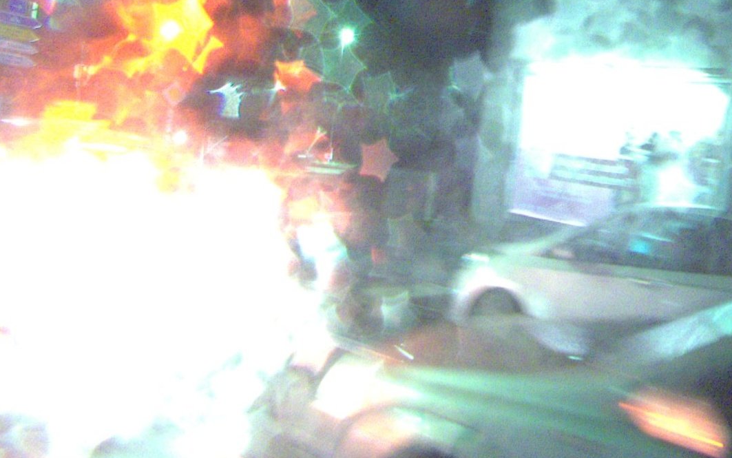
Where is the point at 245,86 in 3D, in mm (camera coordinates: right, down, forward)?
(-10766, -12609, 64259)

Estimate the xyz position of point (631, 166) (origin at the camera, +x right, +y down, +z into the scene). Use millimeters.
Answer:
(4420, -989, 10771)

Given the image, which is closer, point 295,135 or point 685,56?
point 685,56

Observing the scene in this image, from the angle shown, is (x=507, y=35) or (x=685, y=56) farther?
(x=507, y=35)

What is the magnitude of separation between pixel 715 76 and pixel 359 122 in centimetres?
6606

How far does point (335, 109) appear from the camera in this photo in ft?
247

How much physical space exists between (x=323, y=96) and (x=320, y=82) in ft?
7.40

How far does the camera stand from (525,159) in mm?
12051

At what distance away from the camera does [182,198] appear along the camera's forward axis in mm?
4785

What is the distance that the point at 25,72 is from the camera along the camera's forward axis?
29.6 meters

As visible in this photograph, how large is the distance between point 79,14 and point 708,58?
87.8 feet

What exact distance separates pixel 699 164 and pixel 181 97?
10562mm

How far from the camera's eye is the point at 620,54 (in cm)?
1095

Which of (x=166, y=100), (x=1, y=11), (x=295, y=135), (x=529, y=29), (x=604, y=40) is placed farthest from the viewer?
(x=295, y=135)

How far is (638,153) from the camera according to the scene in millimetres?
10692

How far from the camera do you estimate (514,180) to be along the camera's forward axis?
39.8ft

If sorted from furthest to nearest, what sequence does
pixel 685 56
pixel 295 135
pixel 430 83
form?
pixel 295 135 → pixel 430 83 → pixel 685 56

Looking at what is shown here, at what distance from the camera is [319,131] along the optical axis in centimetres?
6884

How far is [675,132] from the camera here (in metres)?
10.3

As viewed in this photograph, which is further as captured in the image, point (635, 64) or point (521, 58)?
point (521, 58)

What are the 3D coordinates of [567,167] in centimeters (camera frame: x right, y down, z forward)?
(352, -103, 1151)

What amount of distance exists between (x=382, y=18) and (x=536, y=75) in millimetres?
20275

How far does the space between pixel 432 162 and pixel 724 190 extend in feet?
29.2
